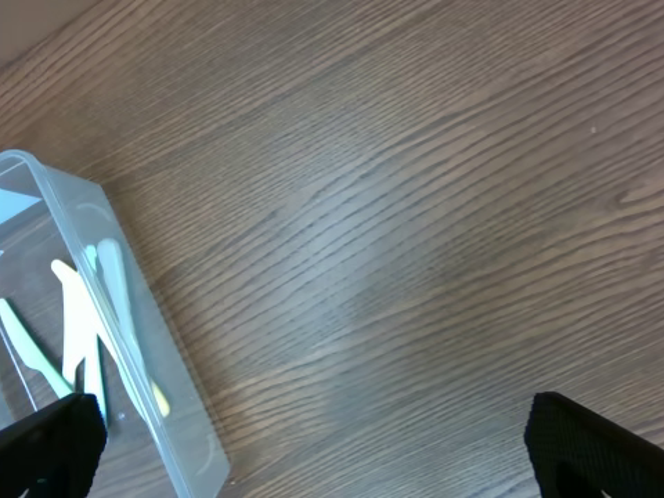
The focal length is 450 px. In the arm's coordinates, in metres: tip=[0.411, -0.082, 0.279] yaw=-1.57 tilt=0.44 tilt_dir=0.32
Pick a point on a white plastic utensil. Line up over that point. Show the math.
White plastic utensil: pixel (31, 354)
Where the gripper would land: (360, 286)
Gap right in the picture: about -0.311 m
Gap up in the picture: about -0.074 m
Picture right, in the arm's axes = (cos(yaw), sin(yaw)) = (cos(-1.57), sin(-1.57)) = (0.001, -1.000)
Picture up, in the arm's axes = (-sin(yaw), cos(yaw)) = (1.000, 0.001)
Move = gap right * picture right + gap up * picture up = -0.311 * (0.001, -1.000) + (-0.074) * (1.000, 0.001) = (-0.074, 0.311) m
New position = tip + move = (0.411, -0.082) + (-0.074, 0.311) = (0.337, 0.229) m
Length of the move = sqrt((-0.074)^2 + 0.311^2) = 0.320 m
Lined up already (within 0.02 m)? 0.320 >= 0.02, so no
